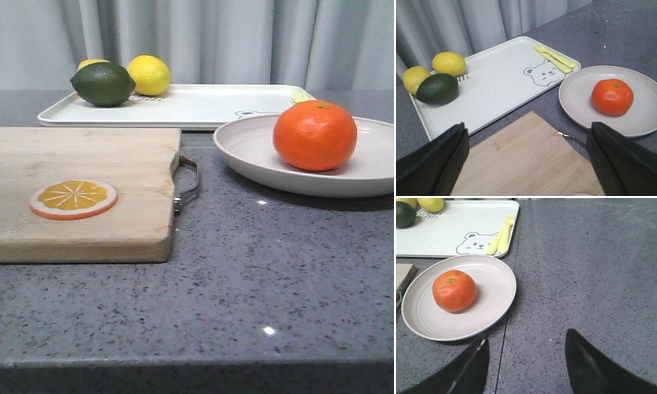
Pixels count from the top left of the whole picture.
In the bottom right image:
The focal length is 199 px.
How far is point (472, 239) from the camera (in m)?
0.51
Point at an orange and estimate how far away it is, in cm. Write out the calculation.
Pixel: (454, 290)
Edges: (436, 302), (472, 278)
Size in pixels = sqrt((472 - 436)^2 + (302 - 278)^2) = 43 px
Physical size: about 7.0 cm
Distance = focal length * physical size / size in pixels = 199 * 7.0 / 43 = 32.4 cm
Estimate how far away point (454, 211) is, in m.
0.62
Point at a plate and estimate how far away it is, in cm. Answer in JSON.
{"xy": [494, 292], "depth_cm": 37.4}
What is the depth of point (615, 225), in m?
0.50
